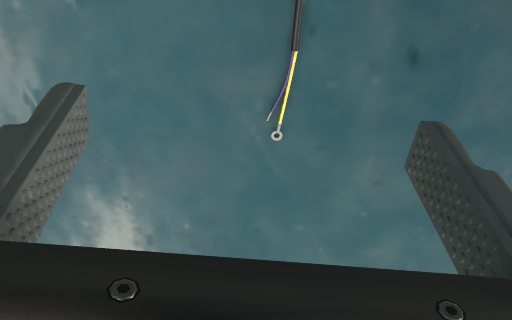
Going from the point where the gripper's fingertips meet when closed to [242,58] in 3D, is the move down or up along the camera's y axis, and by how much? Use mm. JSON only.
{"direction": "up", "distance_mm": 54}

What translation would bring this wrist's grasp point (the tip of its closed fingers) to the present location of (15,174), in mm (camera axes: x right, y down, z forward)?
(-55, 14, -54)

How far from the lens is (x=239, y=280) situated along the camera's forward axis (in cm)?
7.5

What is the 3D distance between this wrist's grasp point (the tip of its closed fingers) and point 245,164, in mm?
186

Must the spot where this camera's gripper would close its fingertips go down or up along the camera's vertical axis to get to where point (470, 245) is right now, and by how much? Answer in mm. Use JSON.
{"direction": "down", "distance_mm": 33}

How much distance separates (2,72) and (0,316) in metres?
0.28

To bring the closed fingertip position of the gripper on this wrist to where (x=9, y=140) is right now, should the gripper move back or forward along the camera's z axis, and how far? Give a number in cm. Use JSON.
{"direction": "back", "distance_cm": 4.4}

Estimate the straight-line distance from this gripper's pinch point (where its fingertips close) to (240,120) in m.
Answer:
0.17

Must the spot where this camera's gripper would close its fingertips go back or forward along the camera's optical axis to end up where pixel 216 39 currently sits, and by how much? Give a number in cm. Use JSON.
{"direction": "forward", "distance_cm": 13.4}

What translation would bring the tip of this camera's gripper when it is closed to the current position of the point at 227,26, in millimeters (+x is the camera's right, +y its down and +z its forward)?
(-17, -71, 129)

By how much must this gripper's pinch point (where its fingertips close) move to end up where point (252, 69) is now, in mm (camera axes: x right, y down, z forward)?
(-2, -48, 145)

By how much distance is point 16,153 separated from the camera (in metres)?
0.12

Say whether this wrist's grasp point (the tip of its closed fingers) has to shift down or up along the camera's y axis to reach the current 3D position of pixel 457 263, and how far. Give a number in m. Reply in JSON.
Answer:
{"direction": "down", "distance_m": 0.039}

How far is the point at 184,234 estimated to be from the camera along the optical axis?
38.5 centimetres

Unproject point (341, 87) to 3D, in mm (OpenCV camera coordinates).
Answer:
(57, -48, 318)

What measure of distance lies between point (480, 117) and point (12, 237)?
31.5cm

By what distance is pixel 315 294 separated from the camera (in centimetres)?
7.5

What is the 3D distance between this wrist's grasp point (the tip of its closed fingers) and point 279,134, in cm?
17.3

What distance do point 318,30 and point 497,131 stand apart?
0.15 m

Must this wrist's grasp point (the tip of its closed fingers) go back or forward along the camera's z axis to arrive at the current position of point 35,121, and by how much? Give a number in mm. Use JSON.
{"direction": "back", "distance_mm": 35}
